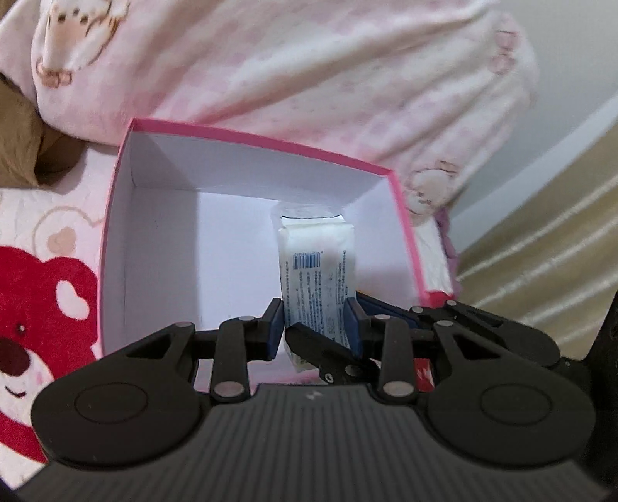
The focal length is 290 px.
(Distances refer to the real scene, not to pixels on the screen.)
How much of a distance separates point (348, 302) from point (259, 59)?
8.75 inches

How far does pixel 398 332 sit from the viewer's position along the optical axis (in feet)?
0.296

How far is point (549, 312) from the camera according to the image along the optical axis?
1.718ft

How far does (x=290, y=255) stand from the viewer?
144mm

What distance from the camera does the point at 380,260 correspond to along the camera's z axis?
33.8 centimetres

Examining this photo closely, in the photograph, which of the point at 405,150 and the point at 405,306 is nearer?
the point at 405,306

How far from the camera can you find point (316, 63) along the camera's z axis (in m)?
0.238

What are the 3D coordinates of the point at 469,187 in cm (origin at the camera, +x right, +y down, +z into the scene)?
(49.2, -16.1, 80.0)

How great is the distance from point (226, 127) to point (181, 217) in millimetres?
106

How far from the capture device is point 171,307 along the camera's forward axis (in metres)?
0.249

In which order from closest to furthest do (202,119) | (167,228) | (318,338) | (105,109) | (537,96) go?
1. (318,338)
2. (105,109)
3. (202,119)
4. (167,228)
5. (537,96)

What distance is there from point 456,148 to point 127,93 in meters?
0.398

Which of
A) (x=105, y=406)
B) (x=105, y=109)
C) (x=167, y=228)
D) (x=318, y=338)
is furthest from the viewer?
(x=167, y=228)

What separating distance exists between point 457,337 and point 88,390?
0.362 ft

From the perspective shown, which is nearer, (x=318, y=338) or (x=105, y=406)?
(x=105, y=406)

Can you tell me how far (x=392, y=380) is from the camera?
0.205 ft

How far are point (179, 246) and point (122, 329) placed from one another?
0.106 m

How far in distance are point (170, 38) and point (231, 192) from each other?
0.185 meters

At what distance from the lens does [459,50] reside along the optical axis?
9.57 inches

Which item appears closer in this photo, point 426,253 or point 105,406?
point 105,406

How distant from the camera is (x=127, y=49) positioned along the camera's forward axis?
161mm

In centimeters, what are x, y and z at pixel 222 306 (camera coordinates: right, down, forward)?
(-9.1, 6.9, 27.6)

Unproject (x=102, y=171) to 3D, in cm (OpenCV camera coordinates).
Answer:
(-23.5, -7.5, 25.3)
